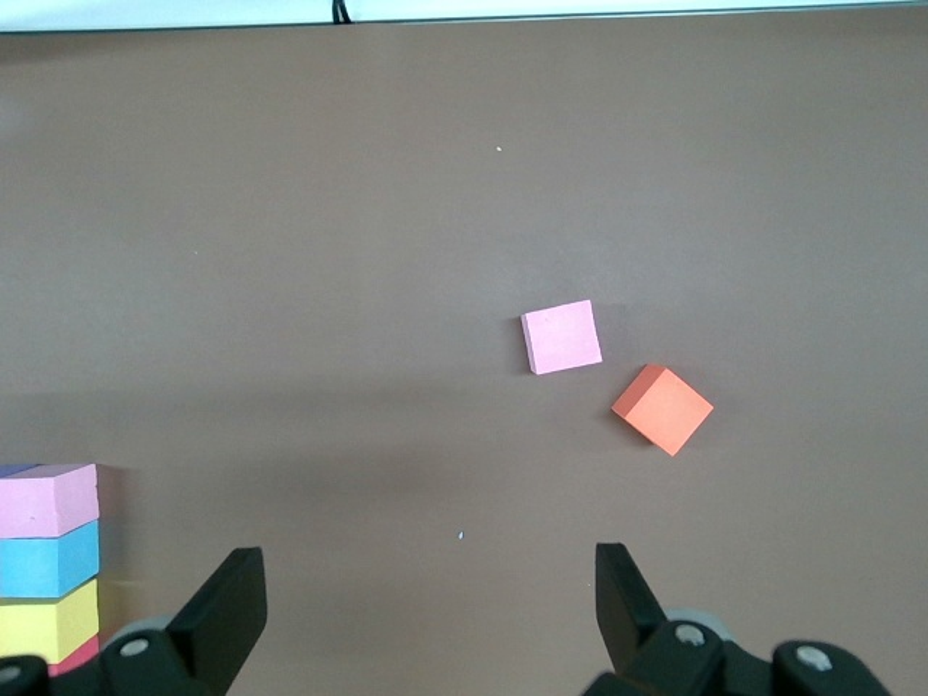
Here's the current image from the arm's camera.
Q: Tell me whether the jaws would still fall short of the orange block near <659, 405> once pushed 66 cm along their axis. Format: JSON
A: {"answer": false}
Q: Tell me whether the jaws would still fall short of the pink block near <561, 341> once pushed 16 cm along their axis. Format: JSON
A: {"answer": true}
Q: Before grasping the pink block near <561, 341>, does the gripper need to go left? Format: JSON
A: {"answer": false}
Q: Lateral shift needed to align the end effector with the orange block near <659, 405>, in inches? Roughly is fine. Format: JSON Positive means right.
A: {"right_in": 8}
